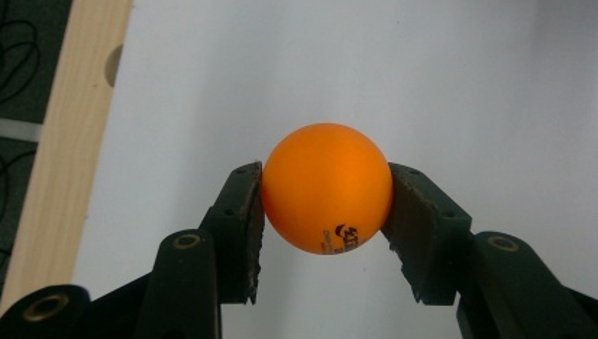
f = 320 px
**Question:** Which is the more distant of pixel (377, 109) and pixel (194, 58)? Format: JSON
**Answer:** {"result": "pixel (194, 58)"}

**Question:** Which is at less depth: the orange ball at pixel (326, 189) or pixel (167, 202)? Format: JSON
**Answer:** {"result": "orange ball at pixel (326, 189)"}

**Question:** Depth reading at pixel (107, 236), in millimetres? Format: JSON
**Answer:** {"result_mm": 274}

